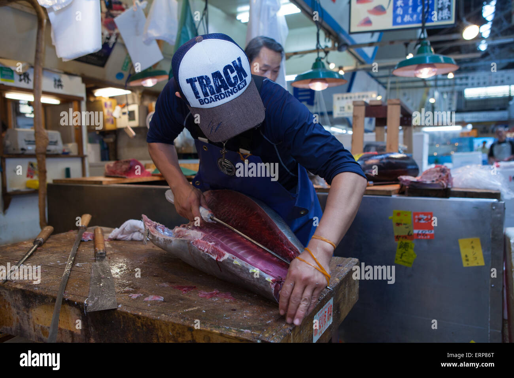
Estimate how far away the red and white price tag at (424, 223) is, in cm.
243.8
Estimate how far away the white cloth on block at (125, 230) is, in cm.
211.7
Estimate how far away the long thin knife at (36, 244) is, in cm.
191.3
